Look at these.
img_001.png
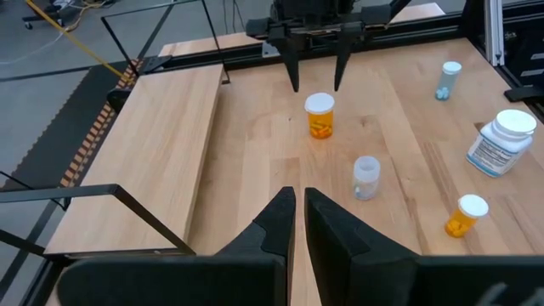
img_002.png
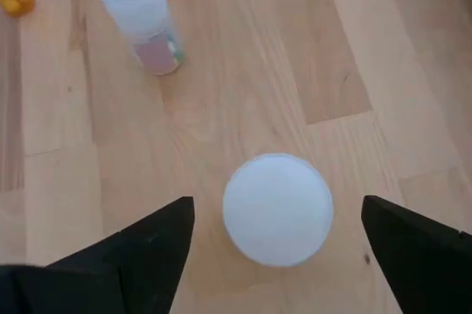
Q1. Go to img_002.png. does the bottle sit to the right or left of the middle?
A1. left

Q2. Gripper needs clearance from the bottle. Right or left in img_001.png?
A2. left

